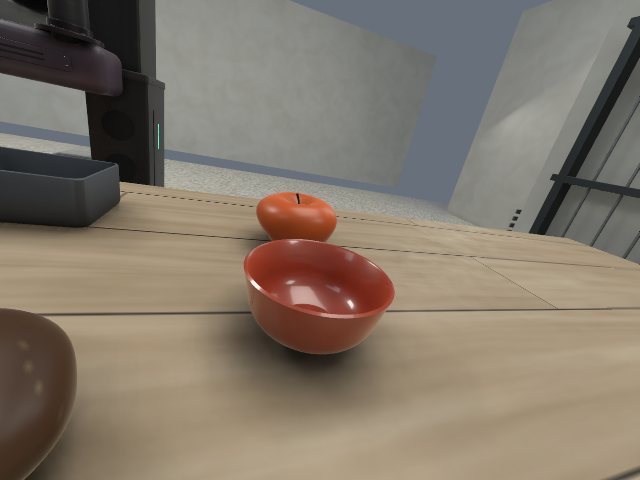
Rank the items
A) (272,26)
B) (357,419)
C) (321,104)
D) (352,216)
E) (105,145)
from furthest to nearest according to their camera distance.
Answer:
(321,104), (272,26), (105,145), (352,216), (357,419)

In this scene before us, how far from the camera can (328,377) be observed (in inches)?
6.45

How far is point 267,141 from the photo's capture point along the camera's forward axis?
5812mm

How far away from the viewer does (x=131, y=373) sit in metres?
0.141

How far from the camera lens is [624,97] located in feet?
4.303

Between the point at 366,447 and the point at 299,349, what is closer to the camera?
the point at 366,447

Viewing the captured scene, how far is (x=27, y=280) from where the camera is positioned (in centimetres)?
18.8

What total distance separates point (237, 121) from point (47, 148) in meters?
2.977

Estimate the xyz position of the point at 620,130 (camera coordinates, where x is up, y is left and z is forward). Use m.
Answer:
(0.510, -1.401, 1.267)

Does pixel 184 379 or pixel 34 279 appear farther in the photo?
pixel 34 279

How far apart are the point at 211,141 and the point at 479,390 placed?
618.4 centimetres

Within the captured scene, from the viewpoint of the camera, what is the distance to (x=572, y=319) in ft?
1.004

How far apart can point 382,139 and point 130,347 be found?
699.5 cm

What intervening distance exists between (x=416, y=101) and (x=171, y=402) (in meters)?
7.433

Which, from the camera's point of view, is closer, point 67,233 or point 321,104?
point 67,233

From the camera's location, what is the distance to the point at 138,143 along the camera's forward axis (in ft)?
2.039

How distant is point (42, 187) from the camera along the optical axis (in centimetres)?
24.4

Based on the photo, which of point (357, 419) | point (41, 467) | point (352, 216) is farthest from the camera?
point (352, 216)

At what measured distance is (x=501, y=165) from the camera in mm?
4244

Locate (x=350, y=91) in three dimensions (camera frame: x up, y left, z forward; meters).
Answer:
(3.207, -0.659, 5.871)

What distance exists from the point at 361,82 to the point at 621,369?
665.9 centimetres

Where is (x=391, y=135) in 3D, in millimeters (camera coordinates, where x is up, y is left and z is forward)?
(2507, -1716, 6524)

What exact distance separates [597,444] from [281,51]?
6376 mm
